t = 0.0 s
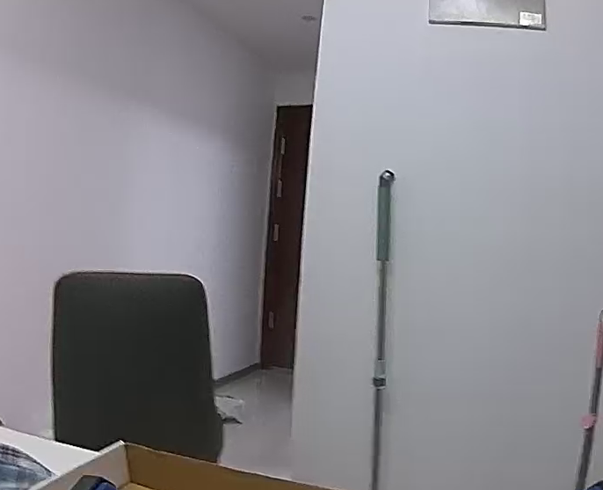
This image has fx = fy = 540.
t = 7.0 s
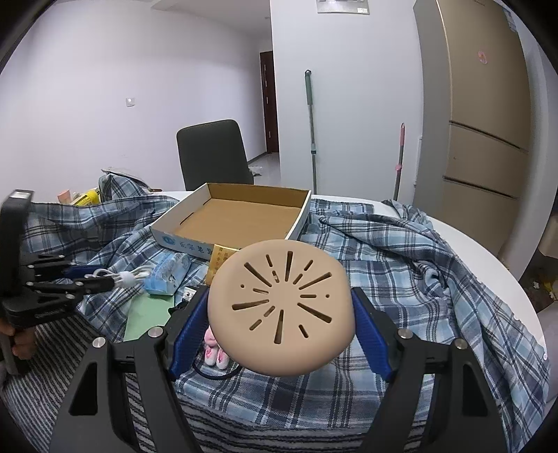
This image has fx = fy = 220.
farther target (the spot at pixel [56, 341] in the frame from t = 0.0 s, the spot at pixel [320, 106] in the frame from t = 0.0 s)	spot at pixel [320, 106] in the frame from t = 0.0 s
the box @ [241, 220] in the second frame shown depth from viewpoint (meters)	0.40
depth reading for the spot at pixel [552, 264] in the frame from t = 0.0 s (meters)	1.30
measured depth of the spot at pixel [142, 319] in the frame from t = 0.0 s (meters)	1.13
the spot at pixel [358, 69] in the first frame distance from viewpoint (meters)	1.51
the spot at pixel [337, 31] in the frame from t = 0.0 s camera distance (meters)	1.53
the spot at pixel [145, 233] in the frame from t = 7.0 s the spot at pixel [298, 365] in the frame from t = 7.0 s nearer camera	spot at pixel [298, 365] in the frame from t = 7.0 s
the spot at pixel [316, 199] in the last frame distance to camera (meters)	0.48
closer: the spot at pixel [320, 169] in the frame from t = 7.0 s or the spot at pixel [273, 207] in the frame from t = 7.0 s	spot at pixel [273, 207] in the frame from t = 7.0 s
